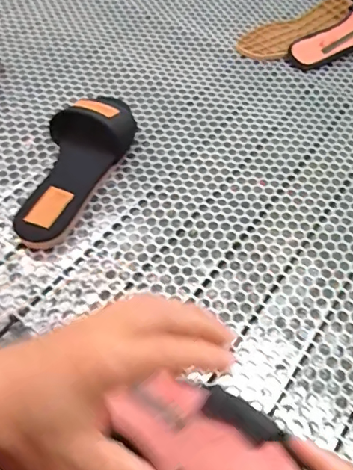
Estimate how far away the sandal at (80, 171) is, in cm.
58.4
